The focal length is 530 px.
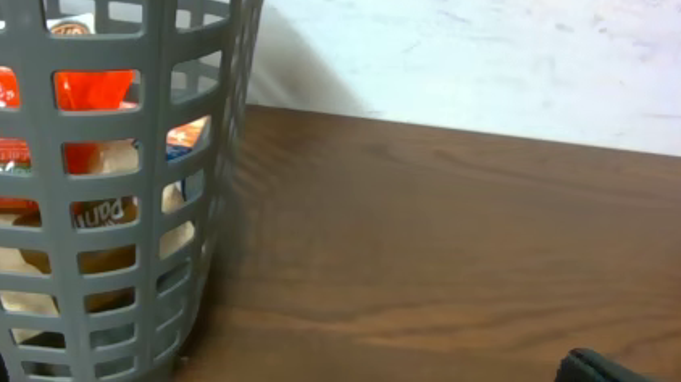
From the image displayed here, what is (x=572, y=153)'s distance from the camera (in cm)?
62.9

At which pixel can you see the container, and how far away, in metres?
[10,160], 0.153 metres

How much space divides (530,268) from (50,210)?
1.201 feet

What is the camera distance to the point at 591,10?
0.574m

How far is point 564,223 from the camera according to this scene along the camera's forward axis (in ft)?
1.624

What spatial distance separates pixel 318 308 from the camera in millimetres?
348

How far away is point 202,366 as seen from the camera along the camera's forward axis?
0.290 m

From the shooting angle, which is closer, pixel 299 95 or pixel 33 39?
pixel 33 39

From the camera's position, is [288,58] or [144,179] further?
[288,58]

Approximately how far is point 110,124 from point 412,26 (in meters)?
0.482

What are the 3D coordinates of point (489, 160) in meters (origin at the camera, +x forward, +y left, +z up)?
(0.584, -0.157, 0.032)

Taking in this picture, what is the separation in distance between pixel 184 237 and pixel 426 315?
203 millimetres

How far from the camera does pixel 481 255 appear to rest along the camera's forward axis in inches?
17.00

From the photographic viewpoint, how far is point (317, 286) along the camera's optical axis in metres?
0.367

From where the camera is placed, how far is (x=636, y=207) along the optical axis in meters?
0.545

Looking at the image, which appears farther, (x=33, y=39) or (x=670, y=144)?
(x=670, y=144)

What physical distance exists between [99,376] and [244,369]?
0.301 ft

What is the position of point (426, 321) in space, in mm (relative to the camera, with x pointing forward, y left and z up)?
(355, -56, -87)
